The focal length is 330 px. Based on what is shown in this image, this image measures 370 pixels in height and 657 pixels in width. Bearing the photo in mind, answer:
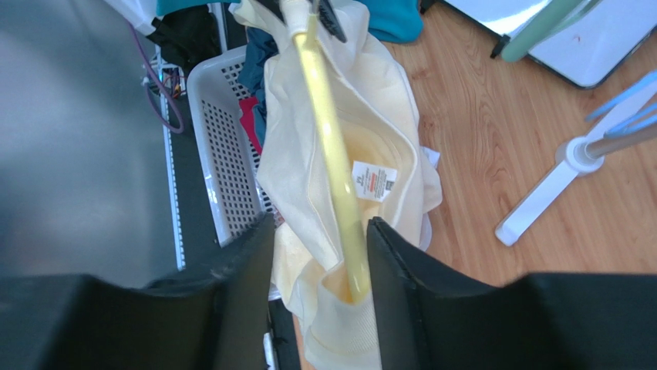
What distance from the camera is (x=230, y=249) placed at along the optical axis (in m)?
0.10

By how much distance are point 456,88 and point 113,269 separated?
63.9cm

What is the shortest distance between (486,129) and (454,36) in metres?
0.17

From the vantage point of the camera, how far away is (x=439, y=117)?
0.55 metres

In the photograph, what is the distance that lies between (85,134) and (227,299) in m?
0.65

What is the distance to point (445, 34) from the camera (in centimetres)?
57.7

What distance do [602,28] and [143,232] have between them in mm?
778

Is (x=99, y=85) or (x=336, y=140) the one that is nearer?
(x=336, y=140)

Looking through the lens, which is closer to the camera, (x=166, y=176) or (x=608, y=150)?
(x=608, y=150)

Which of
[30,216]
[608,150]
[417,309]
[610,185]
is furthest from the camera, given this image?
[30,216]

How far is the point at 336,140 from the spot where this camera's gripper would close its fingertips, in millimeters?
39

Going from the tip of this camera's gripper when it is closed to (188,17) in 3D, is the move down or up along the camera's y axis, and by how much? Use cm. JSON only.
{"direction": "up", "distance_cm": 24.8}

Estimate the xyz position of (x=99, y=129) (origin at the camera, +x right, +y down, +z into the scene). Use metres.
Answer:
(-0.397, -0.095, 0.581)

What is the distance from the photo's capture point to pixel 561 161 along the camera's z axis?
0.51m

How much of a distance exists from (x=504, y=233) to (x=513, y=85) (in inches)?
10.00

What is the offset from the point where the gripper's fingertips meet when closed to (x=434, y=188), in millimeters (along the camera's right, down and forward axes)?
(131, -11, 246)

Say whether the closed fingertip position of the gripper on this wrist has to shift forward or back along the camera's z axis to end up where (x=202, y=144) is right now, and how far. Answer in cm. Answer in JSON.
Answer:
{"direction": "forward", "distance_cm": 30.5}

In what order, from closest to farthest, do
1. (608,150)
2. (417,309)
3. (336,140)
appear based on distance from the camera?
1. (417,309)
2. (336,140)
3. (608,150)

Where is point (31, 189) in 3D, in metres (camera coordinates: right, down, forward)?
(-0.508, 0.011, 0.569)

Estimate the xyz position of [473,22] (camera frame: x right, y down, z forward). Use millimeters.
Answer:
(250, -270, 556)

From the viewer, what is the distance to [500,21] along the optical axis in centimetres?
53.4

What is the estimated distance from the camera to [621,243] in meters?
0.50

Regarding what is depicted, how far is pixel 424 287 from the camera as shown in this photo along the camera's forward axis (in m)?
0.07

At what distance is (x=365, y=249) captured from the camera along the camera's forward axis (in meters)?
0.16

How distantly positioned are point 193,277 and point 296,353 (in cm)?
48.7

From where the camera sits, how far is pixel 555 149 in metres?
0.53

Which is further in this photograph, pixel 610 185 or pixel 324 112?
pixel 610 185
